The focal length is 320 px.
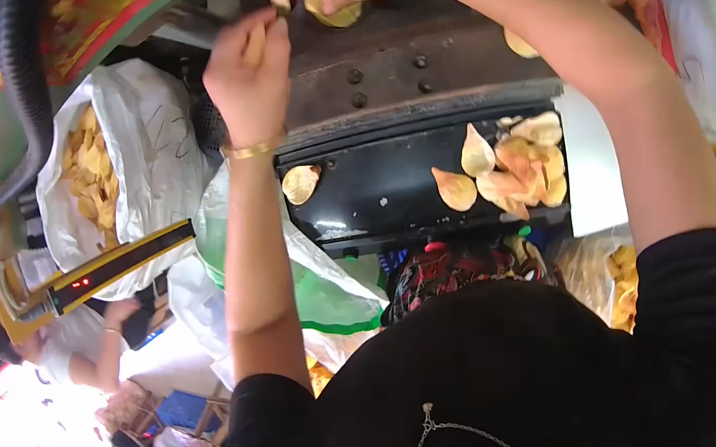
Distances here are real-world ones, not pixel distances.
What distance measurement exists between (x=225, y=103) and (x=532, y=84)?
0.38 meters

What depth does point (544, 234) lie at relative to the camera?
32.49 inches

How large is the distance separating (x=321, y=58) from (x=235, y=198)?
0.625ft

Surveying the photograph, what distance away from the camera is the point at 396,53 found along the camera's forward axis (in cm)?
34.6

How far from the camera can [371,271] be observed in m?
0.75

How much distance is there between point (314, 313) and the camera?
0.68m

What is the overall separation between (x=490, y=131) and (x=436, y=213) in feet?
0.55

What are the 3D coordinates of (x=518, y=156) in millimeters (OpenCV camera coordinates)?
(243, -104, 437)

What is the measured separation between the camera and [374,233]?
0.57m

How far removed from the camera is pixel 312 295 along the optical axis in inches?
28.09

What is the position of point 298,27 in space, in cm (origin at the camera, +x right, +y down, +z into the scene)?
(-6.9, -20.8, 29.1)

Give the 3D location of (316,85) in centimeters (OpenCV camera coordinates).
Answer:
(-5.8, -17.7, 38.5)

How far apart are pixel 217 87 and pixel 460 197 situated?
40.2cm

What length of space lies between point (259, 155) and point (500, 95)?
0.32 metres

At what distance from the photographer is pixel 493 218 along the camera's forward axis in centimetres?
50.9

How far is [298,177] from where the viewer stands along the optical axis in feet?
1.86

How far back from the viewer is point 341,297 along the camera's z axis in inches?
29.60
